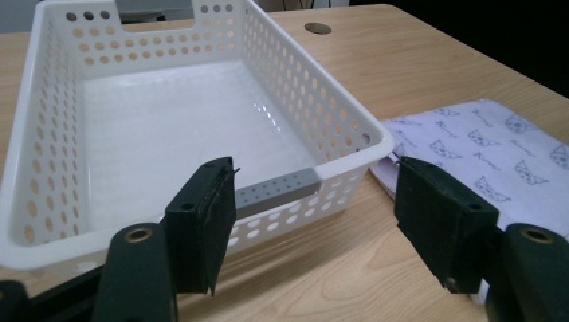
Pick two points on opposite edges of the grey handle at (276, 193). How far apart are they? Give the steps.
Actual size ≈ 1.4 cm
Edge pixels: (271, 179), (280, 205)
Size in pixels = √((280 − 271)² + (205 − 179)²) = 28 px
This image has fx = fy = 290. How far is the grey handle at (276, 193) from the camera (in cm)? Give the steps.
Distance = focal length × actual size ÷ size in pixels = 290 × 1.4 ÷ 28 = 14.5 cm
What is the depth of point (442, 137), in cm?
29.3
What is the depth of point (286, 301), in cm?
19.3
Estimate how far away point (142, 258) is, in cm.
5.8
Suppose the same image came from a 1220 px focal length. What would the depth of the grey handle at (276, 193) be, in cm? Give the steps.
Distance = focal length × actual size ÷ size in pixels = 1220 × 1.4 ÷ 28 = 61.0 cm
